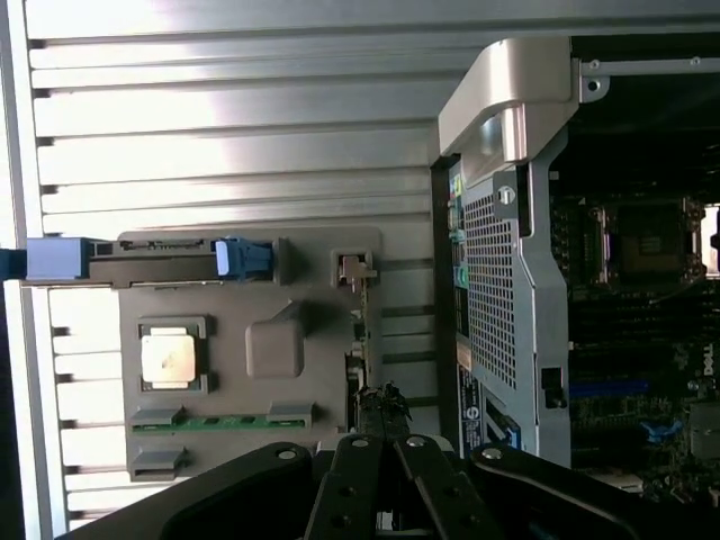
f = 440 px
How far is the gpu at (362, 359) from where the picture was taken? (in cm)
Looks like 30.4 centimeters.
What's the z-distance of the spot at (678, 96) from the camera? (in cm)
Approximately 26.4 centimeters.
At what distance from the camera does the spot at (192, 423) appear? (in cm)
Looks like 35.4 centimeters.
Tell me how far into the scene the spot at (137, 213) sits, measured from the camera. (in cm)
Somewhere near 37.2 centimeters.
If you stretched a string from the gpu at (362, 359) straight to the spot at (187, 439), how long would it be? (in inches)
roughly 7.1 inches
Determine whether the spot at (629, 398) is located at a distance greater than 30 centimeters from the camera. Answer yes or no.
yes
